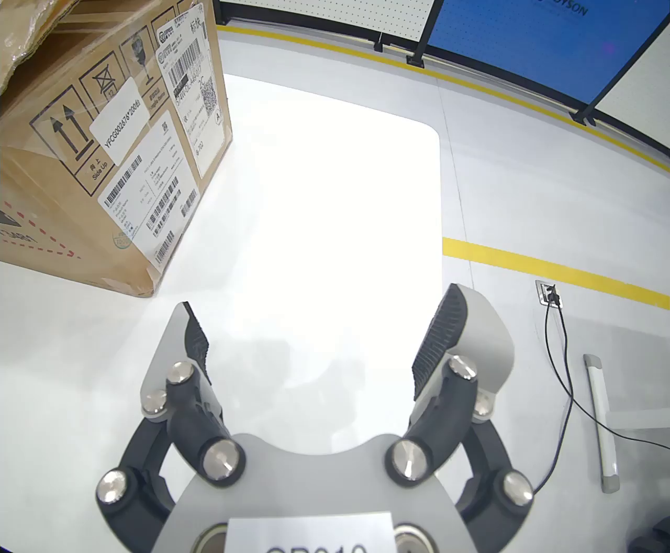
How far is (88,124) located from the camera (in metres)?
0.130

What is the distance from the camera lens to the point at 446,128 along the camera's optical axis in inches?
57.60

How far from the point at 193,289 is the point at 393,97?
1.805m

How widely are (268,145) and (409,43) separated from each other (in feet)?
7.365

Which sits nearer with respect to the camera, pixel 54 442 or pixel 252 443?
pixel 252 443

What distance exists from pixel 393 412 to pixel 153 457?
7.28 inches

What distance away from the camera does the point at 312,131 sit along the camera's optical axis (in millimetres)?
347

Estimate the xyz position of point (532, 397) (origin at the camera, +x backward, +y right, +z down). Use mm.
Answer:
(-813, 683, 412)

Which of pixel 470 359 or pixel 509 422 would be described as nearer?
pixel 470 359

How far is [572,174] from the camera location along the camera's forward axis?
4.786ft

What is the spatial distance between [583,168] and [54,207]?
2362mm

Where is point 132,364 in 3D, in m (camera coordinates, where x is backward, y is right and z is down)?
(-0.203, -0.159, 0.074)

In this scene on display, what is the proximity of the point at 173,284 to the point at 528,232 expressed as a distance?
1.455 metres

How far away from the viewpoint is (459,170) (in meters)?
1.298

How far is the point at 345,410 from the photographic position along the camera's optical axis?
0.208 meters

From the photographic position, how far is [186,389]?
74 mm

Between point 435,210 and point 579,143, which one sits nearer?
point 435,210

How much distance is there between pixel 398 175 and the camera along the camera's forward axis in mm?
329

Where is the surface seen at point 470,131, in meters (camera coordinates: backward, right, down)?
(-1.487, 0.867, -0.864)

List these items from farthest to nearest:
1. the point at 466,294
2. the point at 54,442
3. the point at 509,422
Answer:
the point at 509,422
the point at 54,442
the point at 466,294

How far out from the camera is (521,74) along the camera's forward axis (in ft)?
5.967

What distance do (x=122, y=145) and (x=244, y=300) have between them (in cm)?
14.5

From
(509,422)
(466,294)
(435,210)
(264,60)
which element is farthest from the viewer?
(264,60)
